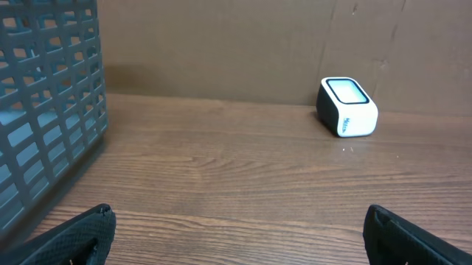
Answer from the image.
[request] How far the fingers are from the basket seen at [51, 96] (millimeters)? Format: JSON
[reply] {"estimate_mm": 262}
